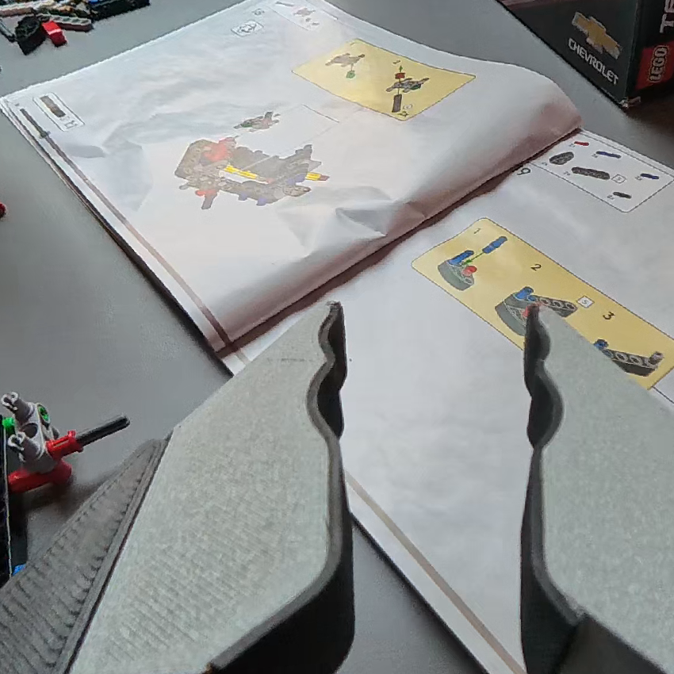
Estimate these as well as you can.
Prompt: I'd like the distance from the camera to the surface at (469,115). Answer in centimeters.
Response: 28.4 centimeters

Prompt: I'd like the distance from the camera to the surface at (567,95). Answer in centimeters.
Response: 31.1 centimeters

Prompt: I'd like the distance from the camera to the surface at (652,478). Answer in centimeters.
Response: 8.0 centimeters

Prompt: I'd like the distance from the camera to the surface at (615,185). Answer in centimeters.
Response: 25.2 centimeters

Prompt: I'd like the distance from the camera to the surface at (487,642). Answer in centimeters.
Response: 15.3 centimeters

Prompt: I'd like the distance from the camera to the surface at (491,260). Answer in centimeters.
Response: 23.9 centimeters

